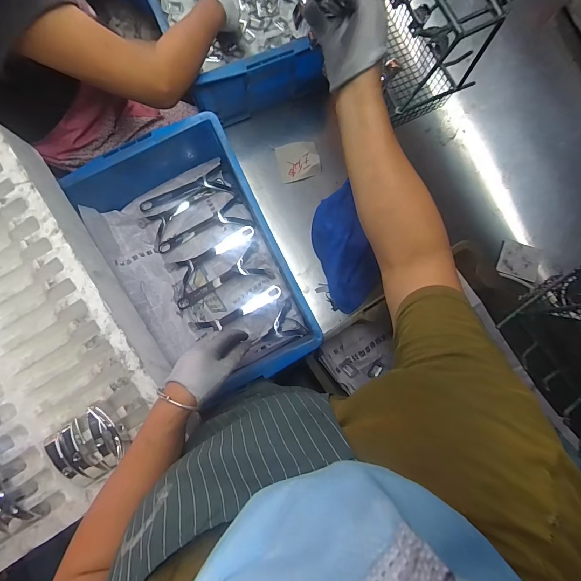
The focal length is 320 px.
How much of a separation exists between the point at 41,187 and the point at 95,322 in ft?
0.71

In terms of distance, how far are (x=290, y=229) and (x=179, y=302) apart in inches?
12.18

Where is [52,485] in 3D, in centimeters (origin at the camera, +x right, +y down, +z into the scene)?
(-31.9, 26.1, 42.7)

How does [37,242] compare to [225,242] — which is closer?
[37,242]

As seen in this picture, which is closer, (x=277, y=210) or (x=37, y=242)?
(x=37, y=242)

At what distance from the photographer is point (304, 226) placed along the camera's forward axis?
0.76 m

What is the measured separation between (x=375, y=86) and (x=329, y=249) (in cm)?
40.9

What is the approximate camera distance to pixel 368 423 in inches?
10.47

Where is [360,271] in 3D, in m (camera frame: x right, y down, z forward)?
(0.156, -0.042, 0.708)

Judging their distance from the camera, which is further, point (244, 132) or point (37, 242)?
point (244, 132)

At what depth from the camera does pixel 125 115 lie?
0.76 meters

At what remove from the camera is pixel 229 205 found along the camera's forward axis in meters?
0.73

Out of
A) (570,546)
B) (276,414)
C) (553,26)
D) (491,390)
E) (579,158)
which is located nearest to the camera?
(570,546)

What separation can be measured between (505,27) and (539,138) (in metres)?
0.29

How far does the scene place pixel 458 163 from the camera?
77.6 centimetres

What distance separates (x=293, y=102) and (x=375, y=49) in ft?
1.71

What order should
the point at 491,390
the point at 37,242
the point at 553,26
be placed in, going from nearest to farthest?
1. the point at 491,390
2. the point at 37,242
3. the point at 553,26

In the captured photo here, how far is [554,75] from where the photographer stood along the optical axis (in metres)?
0.73

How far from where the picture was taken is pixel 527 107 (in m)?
0.79

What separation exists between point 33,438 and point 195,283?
0.38m

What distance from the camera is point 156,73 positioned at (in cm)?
55.3

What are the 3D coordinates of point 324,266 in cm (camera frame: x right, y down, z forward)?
(7.9, -5.6, 74.1)

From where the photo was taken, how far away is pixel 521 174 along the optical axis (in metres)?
0.87
